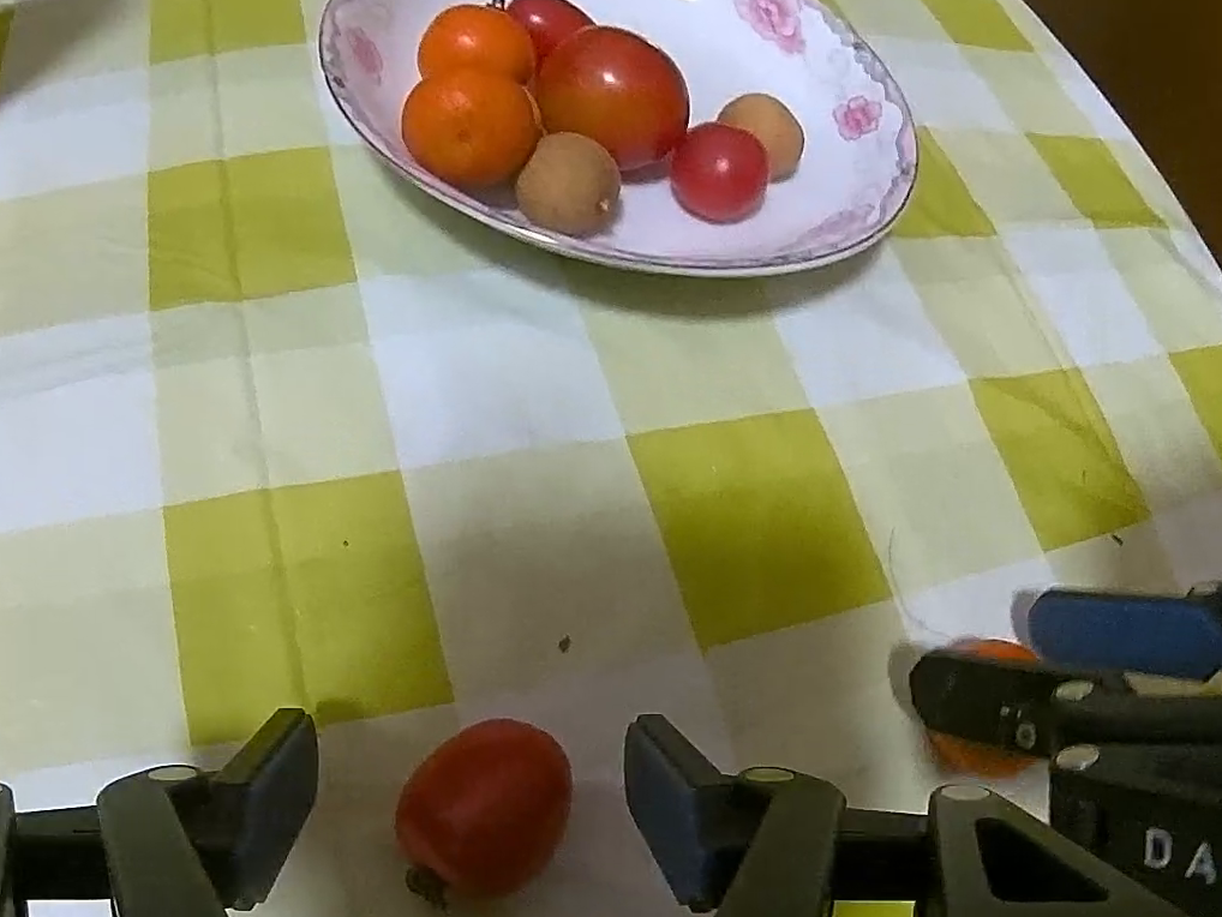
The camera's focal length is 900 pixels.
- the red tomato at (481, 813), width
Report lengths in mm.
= 32
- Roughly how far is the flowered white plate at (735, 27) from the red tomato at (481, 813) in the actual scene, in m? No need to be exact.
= 0.28
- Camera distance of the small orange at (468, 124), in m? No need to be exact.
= 0.20
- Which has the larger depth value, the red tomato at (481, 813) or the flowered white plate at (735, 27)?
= flowered white plate
